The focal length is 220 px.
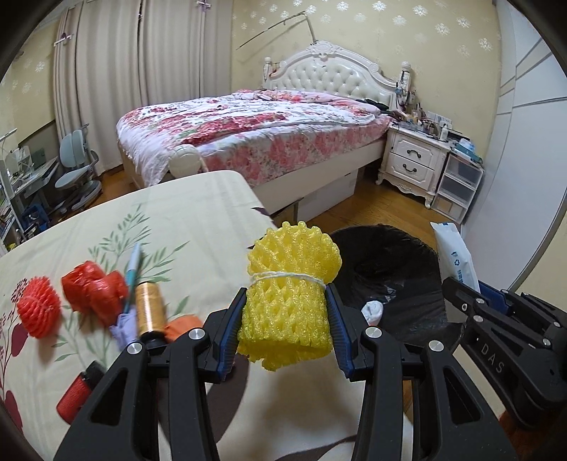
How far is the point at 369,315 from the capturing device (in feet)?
1.097

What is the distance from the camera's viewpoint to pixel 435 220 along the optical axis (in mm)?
1395

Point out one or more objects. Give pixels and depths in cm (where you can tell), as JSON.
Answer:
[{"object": "lilac scrap", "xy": [124, 326], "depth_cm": 12.1}, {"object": "round red foam net", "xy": [38, 311]}, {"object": "copper-coloured cylinder", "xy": [151, 307], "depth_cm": 14.2}, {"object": "orange scrap", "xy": [183, 326]}, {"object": "crumpled red wrapper", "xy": [94, 288]}, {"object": "black cap", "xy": [93, 373]}]

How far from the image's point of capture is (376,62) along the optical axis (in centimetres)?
146.2

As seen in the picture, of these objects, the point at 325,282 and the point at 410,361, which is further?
the point at 325,282

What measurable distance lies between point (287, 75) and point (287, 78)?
5.5 centimetres

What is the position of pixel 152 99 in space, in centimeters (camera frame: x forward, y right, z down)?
(190.3, -163.1, -171.9)

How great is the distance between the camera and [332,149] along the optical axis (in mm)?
1046

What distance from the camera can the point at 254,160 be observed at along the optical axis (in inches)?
28.22

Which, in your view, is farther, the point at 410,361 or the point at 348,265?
the point at 348,265

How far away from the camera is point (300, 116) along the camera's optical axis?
2.962 feet

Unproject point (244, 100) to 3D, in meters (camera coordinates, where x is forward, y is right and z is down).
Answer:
(1.773, -0.390, -1.331)

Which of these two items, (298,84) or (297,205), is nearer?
(297,205)

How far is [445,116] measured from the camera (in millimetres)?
1323

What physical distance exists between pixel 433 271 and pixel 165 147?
0.733 m

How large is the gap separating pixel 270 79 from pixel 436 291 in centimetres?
300.8

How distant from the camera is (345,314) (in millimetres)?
85

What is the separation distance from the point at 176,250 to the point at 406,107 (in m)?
2.154
